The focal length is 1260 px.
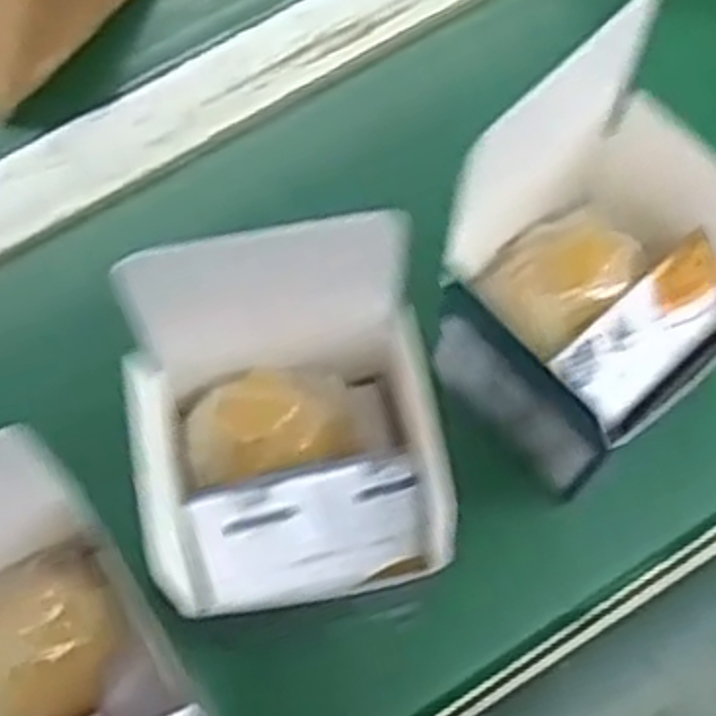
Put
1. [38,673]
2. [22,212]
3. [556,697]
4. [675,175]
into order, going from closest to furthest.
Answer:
[38,673] < [675,175] < [556,697] < [22,212]

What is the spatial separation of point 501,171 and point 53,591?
192 mm

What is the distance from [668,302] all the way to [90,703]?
23.7 cm

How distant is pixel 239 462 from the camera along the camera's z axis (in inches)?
16.23

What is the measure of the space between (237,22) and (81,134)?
3.54 inches

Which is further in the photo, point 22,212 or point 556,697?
point 22,212

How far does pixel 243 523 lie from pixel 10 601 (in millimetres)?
77

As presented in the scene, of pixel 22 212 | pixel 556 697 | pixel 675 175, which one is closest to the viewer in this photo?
pixel 675 175

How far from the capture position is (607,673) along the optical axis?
0.478m

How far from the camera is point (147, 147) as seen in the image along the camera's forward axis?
21.05 inches

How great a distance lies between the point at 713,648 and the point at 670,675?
0.77 inches

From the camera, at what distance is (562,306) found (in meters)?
0.430

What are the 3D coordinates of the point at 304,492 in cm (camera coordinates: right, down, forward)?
(-1.8, 4.4, 41.3)

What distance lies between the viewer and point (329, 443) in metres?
0.421

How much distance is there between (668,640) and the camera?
1.574 feet

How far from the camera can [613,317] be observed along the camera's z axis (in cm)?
43.1

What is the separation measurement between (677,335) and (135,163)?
0.238m

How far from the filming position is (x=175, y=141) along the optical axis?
539 millimetres

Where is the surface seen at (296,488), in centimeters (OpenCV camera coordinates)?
(-2.0, 4.2, 41.2)

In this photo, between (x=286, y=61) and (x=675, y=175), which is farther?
(x=286, y=61)

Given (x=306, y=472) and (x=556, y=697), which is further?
(x=556, y=697)

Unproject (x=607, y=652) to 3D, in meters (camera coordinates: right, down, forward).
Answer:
(0.094, 0.111, 0.481)

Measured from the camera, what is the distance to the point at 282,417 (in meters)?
0.413
